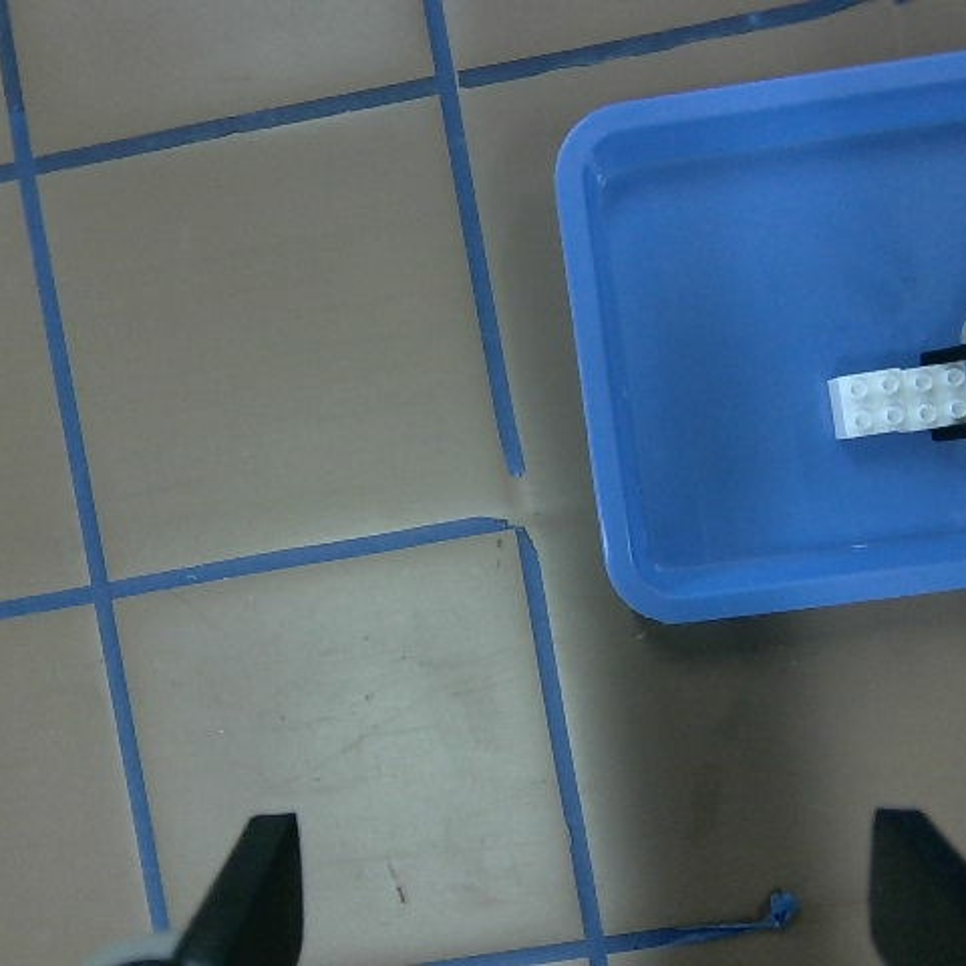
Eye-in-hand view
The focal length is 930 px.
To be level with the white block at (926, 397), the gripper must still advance 32 cm.
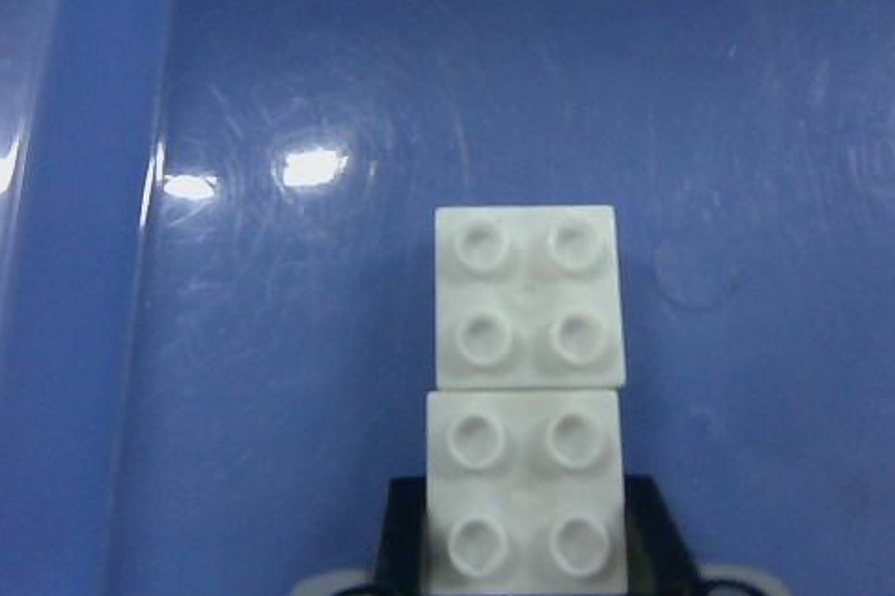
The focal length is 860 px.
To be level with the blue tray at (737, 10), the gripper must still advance 4 cm.
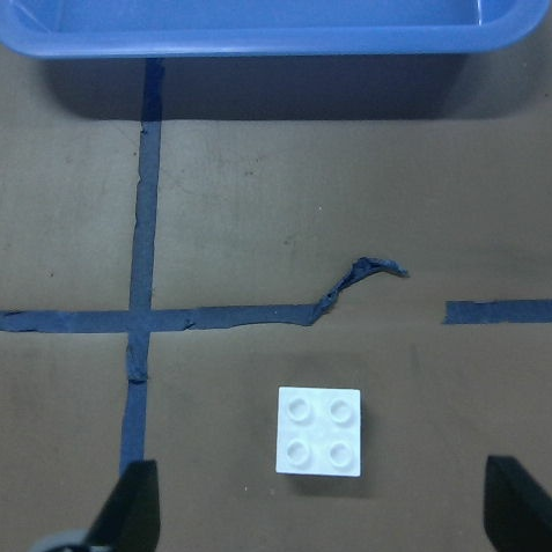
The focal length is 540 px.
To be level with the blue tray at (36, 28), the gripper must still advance 12 cm.
